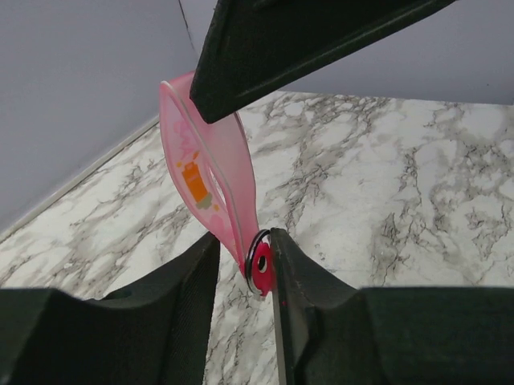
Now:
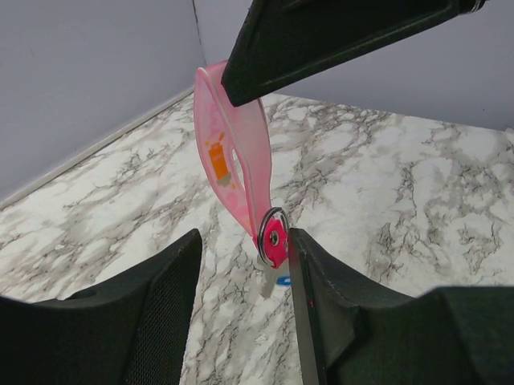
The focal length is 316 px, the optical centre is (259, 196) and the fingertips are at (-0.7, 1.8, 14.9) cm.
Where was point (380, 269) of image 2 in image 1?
[386, 263]
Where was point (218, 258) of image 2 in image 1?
[221, 264]
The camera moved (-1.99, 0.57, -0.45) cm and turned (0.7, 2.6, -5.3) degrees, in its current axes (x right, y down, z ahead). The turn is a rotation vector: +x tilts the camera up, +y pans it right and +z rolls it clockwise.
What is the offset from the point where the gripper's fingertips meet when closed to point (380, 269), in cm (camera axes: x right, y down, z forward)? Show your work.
Match in image 1: (386, 263)
Lens distortion: small
Without the rotation = (386, 263) rotated by (-0.7, -2.6, 5.3) degrees = (363, 277)
Disparity in x = 363 - 380 = -17 px
Pixels from centre = 363 - 259 = 104 px
Depth = (focal length * move right - pixels from centre * move ahead) / disparity = (316 * (-1.99) - 104 * (-0.45)) / (-17) = (-628.84 - (-46.8)) / (-17) = -582.04 / (-17) = 34.2 cm
Right of the camera = (x - centre x) * depth / focal length = (380 - 259) * 34.2 / 316 = 13.1 cm
Down from the camera = (y - centre y) * depth / focal length = (269 - 196) * 34.2 / 316 = 7.9 cm
From the fingertips = (right, down, depth) - fingertips = (13.1, 7.9, 34.2) - (-0.7, 1.8, 14.9) = (13.8, 6.1, 19.3) cm
Would closing now pinch that exact spot? no
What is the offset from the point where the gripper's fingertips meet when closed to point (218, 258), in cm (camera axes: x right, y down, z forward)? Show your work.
Match in image 1: (221, 264)
Lens distortion: small
Without the rotation = (221, 264) rotated by (-0.7, -2.6, 5.3) degrees = (200, 264)
Disparity in x = 200 - 218 = -18 px
Pixels from centre = 200 - 259 = -59 px
Depth = (focal length * move right - pixels from centre * move ahead) / disparity = (316 * (-1.99) - (-59) * (-0.45)) / (-18) = (-628.84 - 26.55) / (-18) = -655.39 / (-18) = 36.4 cm
Right of the camera = (x - centre x) * depth / focal length = (218 - 259) * 36.4 / 316 = -4.7 cm
Down from the camera = (y - centre y) * depth / focal length = (258 - 196) * 36.4 / 316 = 7.1 cm
From the fingertips = (right, down, depth) - fingertips = (-4.7, 7.1, 36.4) - (-0.7, 1.8, 14.9) = (-4.0, 5.3, 21.5) cm
Would closing now pinch that exact spot? no
